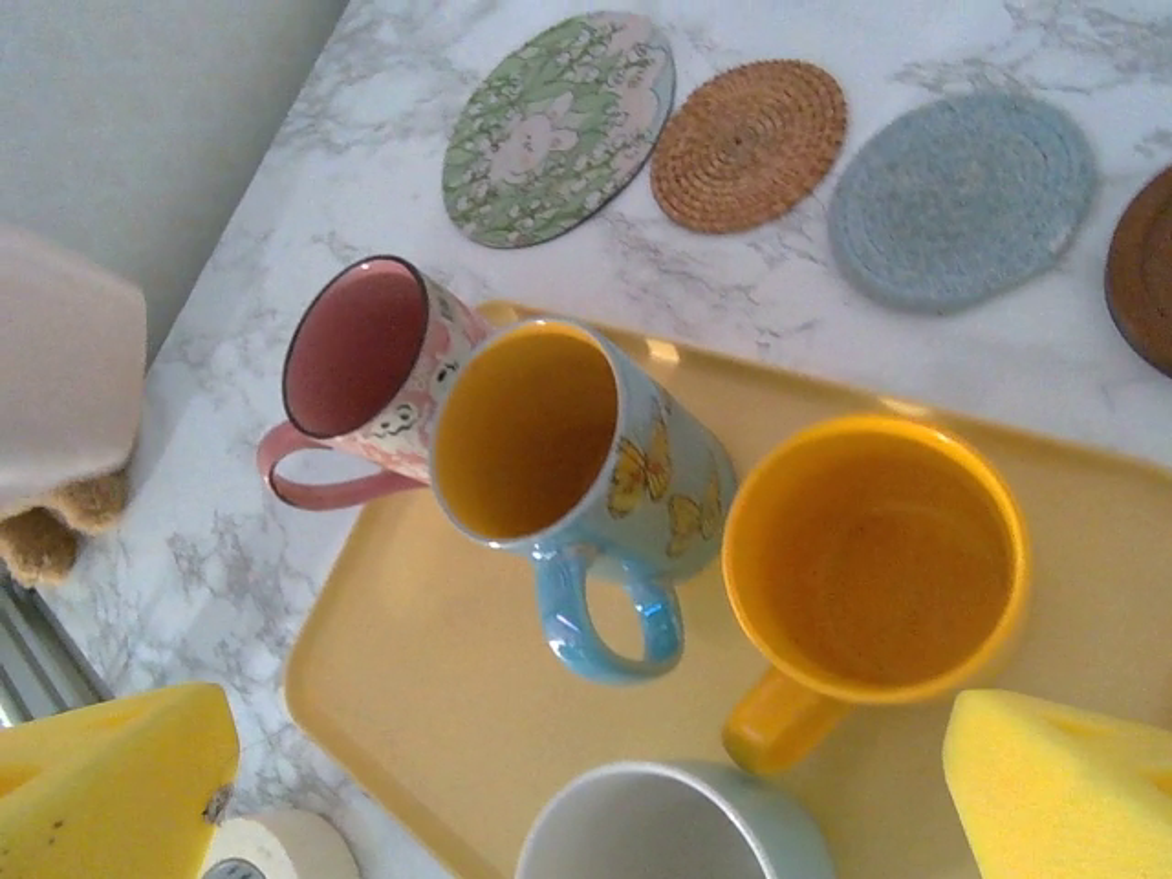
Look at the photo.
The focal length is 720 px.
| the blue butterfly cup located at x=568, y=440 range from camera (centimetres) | 33.7 |
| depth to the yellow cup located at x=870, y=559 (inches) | 11.1 |
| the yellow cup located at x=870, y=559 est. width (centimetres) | 7.9 |
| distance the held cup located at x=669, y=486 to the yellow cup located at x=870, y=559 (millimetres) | 90 |
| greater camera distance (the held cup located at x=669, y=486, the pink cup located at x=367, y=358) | pink cup |
